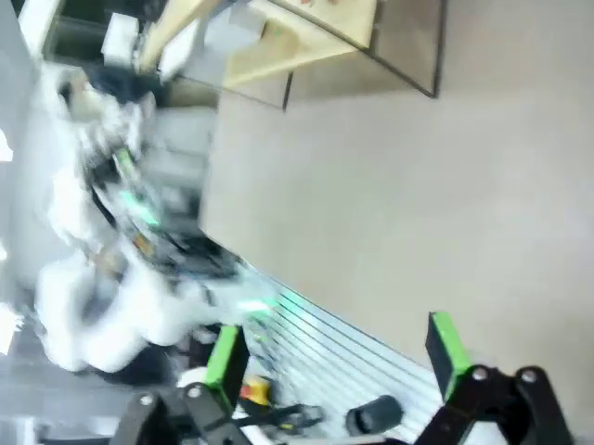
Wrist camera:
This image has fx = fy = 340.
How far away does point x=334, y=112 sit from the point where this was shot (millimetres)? approx. 614 millimeters
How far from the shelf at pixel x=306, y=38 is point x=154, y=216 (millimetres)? approx. 2062 millimeters
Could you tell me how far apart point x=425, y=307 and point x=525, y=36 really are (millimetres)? approx. 409 millimeters
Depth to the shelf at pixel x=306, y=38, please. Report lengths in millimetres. approx. 430 millimeters
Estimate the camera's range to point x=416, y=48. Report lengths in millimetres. approx. 461 millimeters
